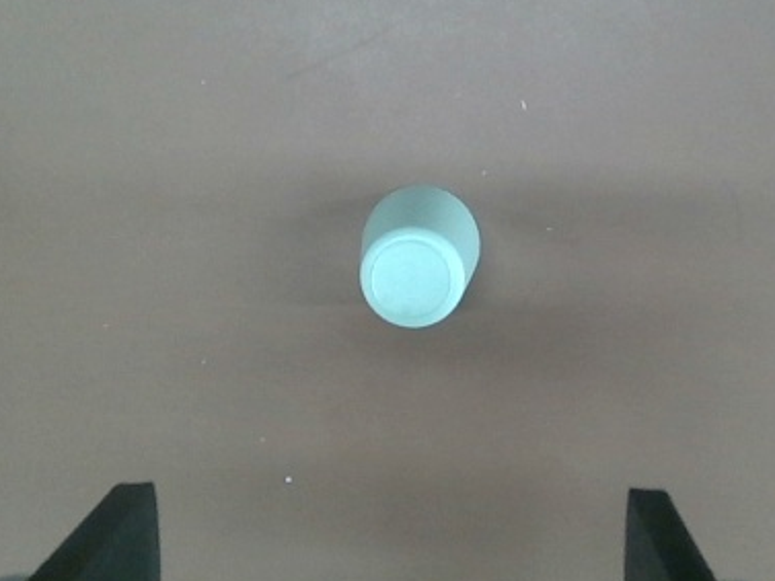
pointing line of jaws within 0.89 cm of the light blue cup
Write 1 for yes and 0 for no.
0
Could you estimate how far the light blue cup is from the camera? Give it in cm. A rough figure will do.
42
